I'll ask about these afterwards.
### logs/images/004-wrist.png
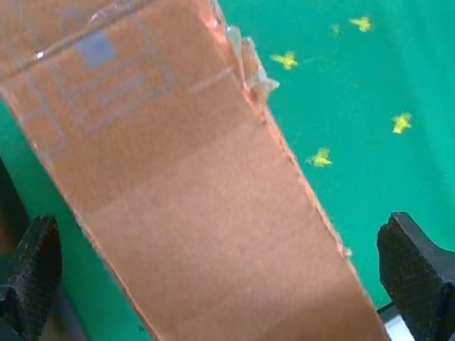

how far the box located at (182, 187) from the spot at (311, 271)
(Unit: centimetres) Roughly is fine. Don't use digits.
four centimetres
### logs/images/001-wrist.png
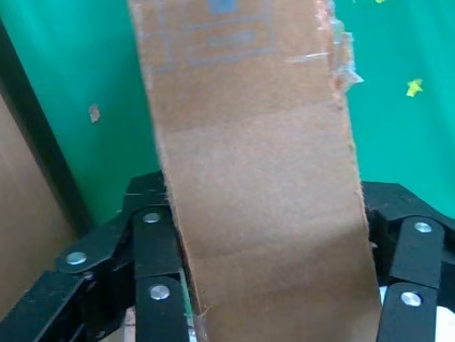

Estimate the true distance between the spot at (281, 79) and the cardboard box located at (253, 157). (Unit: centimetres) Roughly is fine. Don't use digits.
two centimetres
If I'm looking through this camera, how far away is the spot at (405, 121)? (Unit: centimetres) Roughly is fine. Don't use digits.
thirty-seven centimetres
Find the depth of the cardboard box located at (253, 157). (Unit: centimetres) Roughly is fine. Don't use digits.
twelve centimetres
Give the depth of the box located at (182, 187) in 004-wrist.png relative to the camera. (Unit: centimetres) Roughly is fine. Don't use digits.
twelve centimetres
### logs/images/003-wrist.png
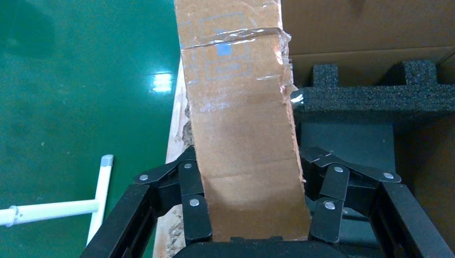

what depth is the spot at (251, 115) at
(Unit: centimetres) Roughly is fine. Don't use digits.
eleven centimetres
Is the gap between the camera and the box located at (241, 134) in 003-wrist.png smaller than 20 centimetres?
yes
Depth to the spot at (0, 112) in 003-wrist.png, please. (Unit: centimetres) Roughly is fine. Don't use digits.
sixty centimetres
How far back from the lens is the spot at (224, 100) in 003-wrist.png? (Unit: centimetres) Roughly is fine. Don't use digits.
twelve centimetres
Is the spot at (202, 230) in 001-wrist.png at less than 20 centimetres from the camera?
yes
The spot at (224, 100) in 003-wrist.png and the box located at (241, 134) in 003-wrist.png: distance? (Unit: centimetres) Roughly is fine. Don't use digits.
two centimetres
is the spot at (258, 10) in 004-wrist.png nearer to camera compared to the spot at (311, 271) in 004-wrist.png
no
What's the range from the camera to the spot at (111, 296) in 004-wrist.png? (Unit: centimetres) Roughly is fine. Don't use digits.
thirty-one centimetres
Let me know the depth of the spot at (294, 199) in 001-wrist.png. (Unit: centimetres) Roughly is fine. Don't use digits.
twelve centimetres
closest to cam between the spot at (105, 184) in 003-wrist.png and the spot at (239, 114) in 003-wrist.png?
the spot at (239, 114) in 003-wrist.png
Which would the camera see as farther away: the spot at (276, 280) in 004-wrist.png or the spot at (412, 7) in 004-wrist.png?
the spot at (412, 7) in 004-wrist.png
